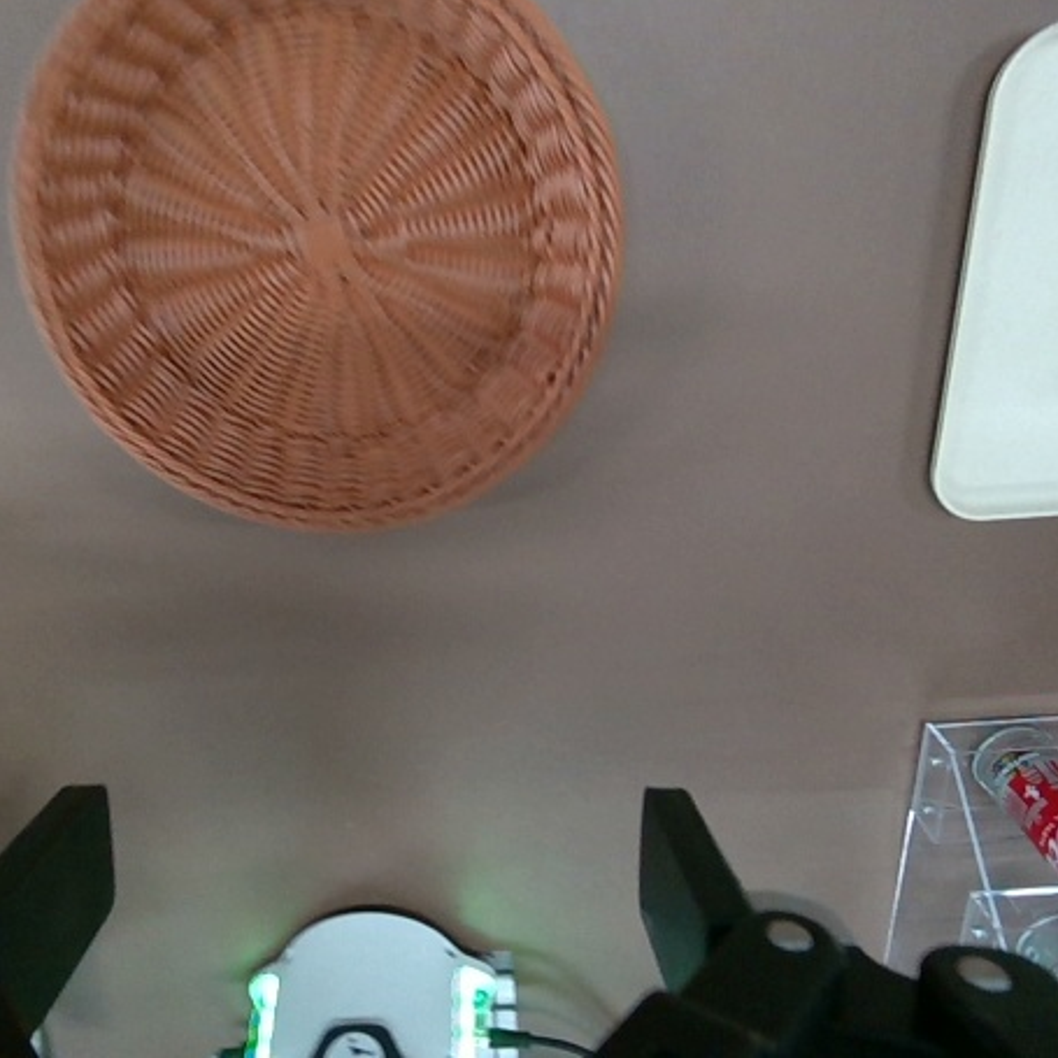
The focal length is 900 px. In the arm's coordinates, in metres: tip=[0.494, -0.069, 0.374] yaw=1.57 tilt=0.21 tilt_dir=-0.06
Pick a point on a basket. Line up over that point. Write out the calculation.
Basket: at (317, 184)
Spot straight below the gripper: (431, 368)
Error right in the image ≈ -0.057 m
Error up in the image ≈ 0.096 m
Image right, in the arm's axes = (cos(yaw), sin(yaw)) = (cos(1.57), sin(1.57)) = (0.001, 1.000)
Image up, in the arm's axes = (-sin(yaw), cos(yaw)) = (-1.000, 0.001)
Move = error right · image right + error up · image up = -0.057 · (0.001, 1.000) + 0.096 · (-1.000, 0.001) = (-0.096, -0.057) m
Goal = tip + move = (0.494, -0.069) + (-0.096, -0.057) = (0.398, -0.126) m
Length of the move = √((-0.096)² + (-0.057)²) = 0.112 m
Already lined up (within 0.02 m)? 0.112 ≥ 0.02, so no
